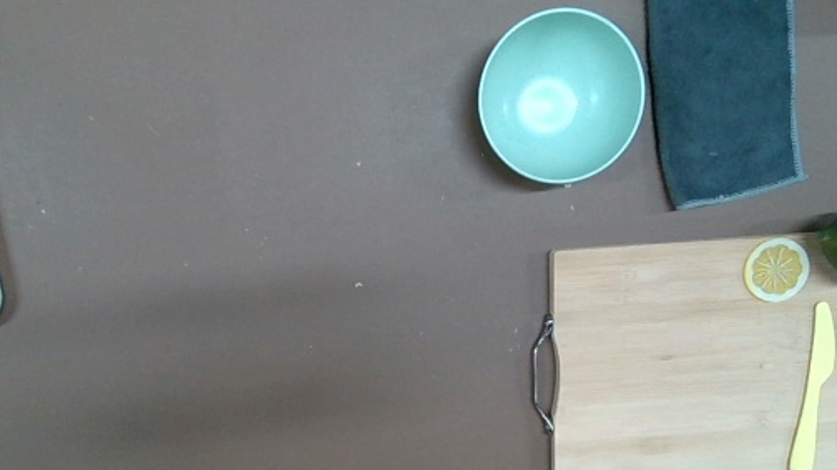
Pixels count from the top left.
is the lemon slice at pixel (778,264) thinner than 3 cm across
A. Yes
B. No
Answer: B
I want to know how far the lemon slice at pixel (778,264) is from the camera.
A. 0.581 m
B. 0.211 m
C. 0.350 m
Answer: A
